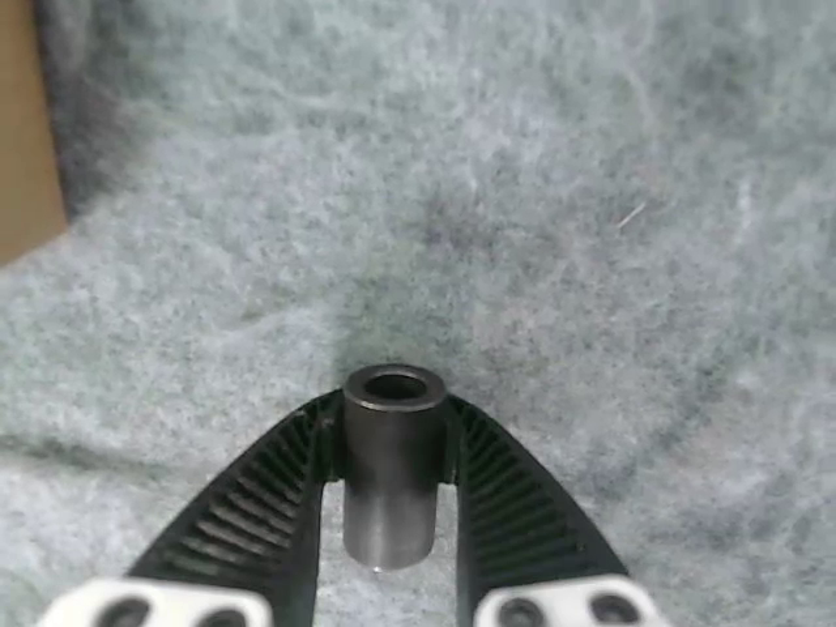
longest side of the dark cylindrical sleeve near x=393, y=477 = 1.6 in
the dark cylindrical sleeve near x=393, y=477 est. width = 0.7 in
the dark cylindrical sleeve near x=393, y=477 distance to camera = 4.2 in
